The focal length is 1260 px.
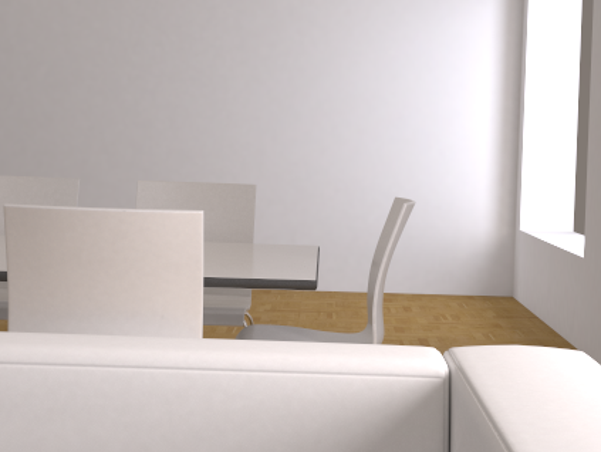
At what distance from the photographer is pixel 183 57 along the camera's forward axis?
944 cm

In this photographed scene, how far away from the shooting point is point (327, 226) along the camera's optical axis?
9.50 m

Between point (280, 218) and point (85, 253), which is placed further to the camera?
point (280, 218)

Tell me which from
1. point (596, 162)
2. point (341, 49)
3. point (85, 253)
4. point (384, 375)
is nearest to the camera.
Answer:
point (384, 375)

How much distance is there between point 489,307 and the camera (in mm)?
8788

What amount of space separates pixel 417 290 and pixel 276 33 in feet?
7.23

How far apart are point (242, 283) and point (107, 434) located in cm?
208

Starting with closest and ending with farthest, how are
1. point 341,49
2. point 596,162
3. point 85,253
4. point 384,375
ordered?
1. point 384,375
2. point 85,253
3. point 596,162
4. point 341,49

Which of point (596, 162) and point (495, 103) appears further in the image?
point (495, 103)

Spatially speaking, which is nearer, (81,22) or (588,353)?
(588,353)

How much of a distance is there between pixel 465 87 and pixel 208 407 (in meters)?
8.19

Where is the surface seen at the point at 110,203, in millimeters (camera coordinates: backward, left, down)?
(-9520, 1407, -169)

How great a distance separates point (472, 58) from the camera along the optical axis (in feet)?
30.8

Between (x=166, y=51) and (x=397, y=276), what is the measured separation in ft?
7.89

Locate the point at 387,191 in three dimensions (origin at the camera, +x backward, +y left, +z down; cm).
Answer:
(-947, -65, -26)

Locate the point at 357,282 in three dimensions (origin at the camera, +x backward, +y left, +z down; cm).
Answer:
(-952, -43, 42)

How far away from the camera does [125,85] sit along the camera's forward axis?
946cm

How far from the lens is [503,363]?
4.68 ft

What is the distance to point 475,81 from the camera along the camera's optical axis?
9401 mm

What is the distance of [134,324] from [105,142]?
21.3ft

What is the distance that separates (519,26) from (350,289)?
236 centimetres

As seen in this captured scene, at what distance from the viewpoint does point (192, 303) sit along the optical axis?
3145 millimetres

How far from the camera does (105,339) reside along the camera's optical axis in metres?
1.52
